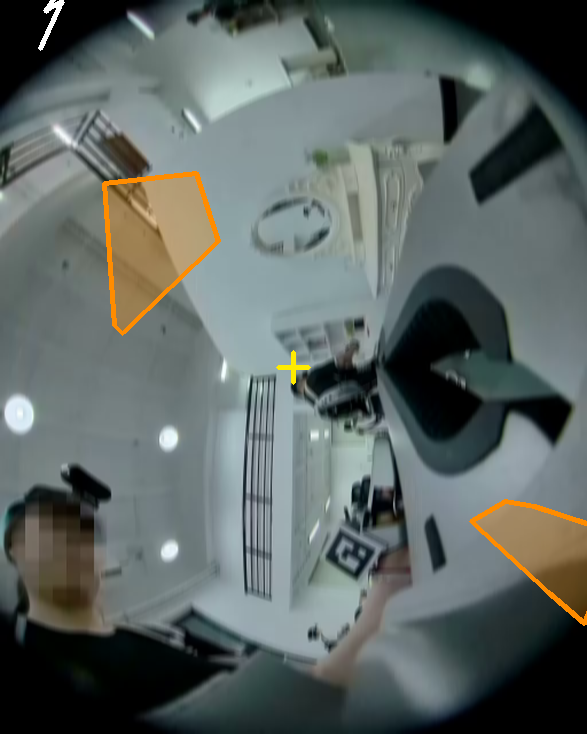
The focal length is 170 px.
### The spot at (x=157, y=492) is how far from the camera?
3.37 meters, roughly.

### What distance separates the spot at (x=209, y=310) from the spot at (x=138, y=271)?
About 4.16 meters.

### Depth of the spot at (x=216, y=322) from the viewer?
It's 2.39 meters away.

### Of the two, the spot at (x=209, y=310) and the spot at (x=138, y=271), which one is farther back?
Probably the spot at (x=138, y=271).

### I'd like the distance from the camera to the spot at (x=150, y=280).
The spot at (x=150, y=280) sits about 4.09 meters away.

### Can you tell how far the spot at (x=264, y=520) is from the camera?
About 3.32 meters from the camera.

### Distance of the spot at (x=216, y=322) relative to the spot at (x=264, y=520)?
I get 4.45 meters.

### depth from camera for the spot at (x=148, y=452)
Around 3.49 meters.

